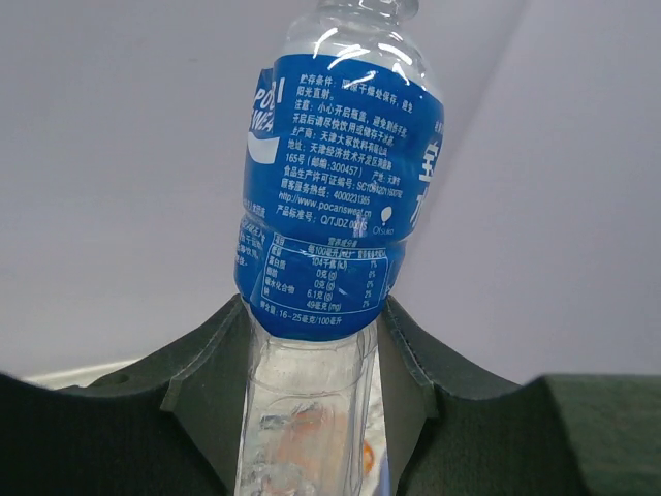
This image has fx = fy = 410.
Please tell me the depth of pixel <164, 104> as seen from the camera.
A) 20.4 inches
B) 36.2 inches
A

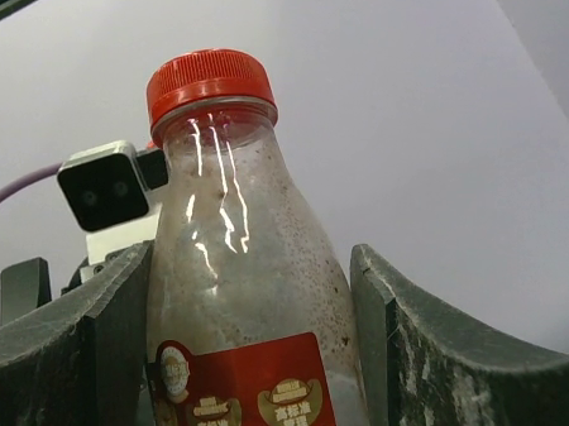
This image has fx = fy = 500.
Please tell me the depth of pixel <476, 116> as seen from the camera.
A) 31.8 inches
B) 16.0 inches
A

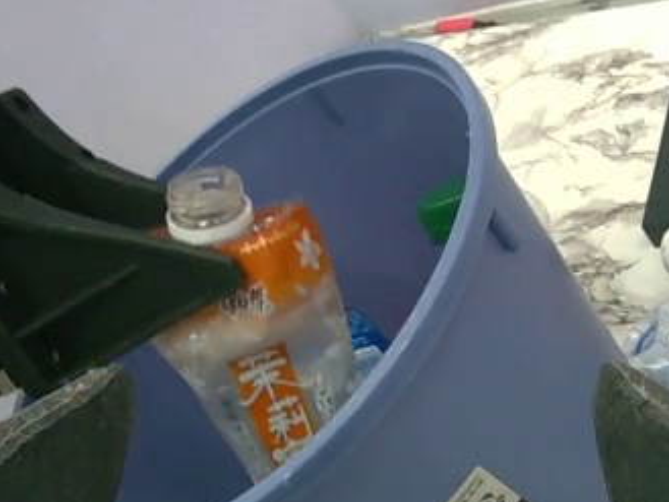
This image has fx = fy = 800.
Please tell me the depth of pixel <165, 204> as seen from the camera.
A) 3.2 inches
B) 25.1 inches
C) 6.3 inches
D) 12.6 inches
D

